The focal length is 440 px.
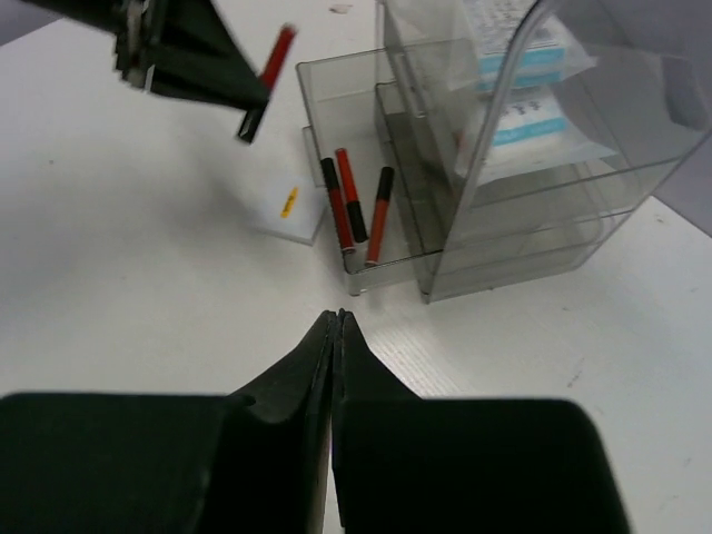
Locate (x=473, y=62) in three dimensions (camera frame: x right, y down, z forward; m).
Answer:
(0.083, -0.150, 0.308)

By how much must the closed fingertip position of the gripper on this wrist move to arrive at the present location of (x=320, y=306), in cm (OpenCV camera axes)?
(-2.9, 1.6, 28.2)

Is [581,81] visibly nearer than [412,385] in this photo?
Yes

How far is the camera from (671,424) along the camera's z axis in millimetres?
375

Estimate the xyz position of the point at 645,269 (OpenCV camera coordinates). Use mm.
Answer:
(294, -4, 438)

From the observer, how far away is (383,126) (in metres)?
0.515

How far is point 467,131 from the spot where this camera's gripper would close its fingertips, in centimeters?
23.5

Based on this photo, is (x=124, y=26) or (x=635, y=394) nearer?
(x=124, y=26)

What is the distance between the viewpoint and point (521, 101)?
1.105 feet

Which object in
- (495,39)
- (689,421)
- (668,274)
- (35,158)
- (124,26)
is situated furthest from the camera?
(35,158)

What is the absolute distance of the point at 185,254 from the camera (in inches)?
18.13

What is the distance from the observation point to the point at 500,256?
0.365 meters

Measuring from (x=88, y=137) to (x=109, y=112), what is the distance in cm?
4.4

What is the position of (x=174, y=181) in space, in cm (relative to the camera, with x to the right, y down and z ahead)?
(-21.1, -10.6, 50.2)

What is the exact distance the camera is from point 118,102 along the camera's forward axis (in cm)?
56.1

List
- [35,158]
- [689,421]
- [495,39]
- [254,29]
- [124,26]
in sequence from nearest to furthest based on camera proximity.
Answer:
[124,26]
[495,39]
[689,421]
[35,158]
[254,29]

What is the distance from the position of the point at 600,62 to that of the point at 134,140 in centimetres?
50.1

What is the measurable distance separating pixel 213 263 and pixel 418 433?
0.451 meters

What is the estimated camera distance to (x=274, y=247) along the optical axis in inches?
18.16

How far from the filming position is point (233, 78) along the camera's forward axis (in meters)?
0.308

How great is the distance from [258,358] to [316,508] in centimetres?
34.7

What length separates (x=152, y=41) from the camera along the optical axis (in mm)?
270

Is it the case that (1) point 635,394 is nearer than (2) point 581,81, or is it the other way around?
(2) point 581,81

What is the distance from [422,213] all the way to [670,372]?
27.8 centimetres

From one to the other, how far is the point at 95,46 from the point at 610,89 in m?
0.657

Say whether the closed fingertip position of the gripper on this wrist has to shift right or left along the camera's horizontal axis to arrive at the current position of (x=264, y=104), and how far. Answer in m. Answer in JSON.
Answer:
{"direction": "left", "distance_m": 0.063}

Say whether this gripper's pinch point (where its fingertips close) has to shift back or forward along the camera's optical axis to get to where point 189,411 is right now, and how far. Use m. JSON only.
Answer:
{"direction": "back", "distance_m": 0.116}
